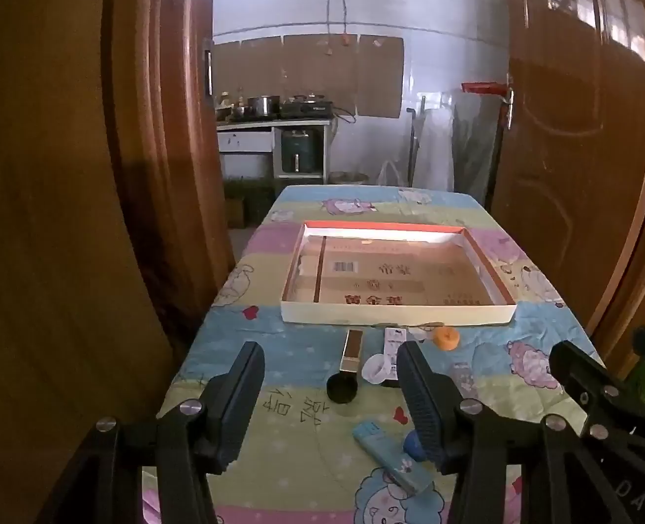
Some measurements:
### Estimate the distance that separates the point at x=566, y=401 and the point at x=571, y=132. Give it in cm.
About 78.2 cm

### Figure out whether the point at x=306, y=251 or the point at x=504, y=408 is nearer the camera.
The point at x=504, y=408

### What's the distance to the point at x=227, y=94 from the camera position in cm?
About 204.2 cm

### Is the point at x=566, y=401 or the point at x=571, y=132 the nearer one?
The point at x=566, y=401

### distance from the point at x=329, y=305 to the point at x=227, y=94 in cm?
About 231.3 cm

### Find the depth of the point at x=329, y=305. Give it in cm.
About 34.4 cm

